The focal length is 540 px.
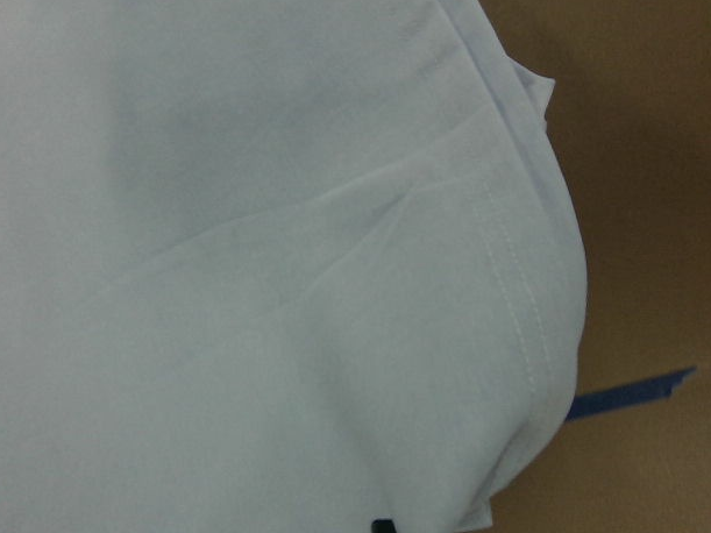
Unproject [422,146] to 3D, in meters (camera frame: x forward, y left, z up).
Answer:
(0.236, -0.030, 0.053)

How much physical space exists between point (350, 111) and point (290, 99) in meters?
0.030

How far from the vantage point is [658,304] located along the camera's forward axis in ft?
0.756

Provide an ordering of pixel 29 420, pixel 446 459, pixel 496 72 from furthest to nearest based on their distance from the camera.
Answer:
pixel 29 420 > pixel 496 72 > pixel 446 459

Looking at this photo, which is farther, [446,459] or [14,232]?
[14,232]

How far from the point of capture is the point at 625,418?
237mm

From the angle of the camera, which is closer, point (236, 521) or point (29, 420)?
point (236, 521)

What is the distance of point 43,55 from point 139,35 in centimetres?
5.9

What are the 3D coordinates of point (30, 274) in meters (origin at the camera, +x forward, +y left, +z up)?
(0.286, 0.171, -0.004)

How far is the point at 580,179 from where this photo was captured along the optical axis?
9.14 inches

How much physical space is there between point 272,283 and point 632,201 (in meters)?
0.162

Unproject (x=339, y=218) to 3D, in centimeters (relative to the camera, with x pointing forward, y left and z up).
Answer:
(24.2, 0.7, 2.2)

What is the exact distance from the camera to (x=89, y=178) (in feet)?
0.917

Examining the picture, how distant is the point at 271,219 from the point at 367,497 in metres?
0.128

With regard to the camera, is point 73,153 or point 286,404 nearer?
point 286,404

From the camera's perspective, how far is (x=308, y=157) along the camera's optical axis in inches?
9.84

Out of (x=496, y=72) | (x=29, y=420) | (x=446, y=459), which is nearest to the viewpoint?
(x=446, y=459)

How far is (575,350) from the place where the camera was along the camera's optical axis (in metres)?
0.215

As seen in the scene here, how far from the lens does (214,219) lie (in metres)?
0.262

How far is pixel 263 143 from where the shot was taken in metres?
0.256

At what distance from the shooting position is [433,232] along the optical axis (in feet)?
0.742

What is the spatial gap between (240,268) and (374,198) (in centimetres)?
7.3

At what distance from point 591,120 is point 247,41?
0.161m
